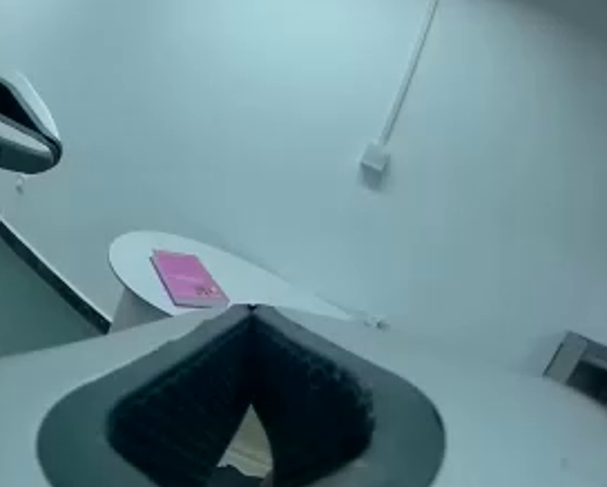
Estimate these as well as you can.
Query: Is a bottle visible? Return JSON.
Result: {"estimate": false}
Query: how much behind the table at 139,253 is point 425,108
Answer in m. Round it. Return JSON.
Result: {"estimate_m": 0.2}
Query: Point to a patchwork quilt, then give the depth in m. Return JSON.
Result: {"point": null, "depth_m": null}
